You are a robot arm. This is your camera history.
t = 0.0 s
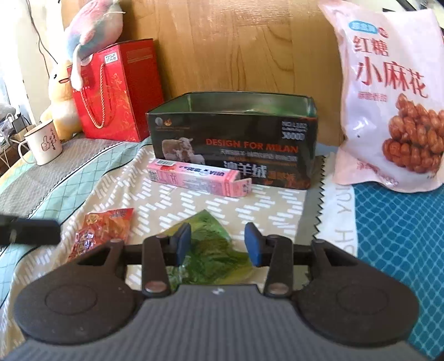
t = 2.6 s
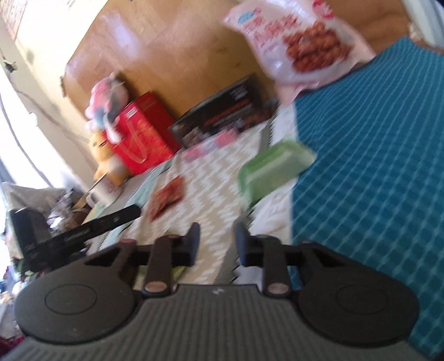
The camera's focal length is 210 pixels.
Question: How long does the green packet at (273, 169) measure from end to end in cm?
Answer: 8.5

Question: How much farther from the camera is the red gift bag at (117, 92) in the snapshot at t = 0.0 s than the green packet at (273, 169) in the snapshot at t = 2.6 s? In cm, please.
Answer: 13.3

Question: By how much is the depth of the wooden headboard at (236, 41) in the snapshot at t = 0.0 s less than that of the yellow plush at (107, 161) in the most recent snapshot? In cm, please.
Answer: 35.9

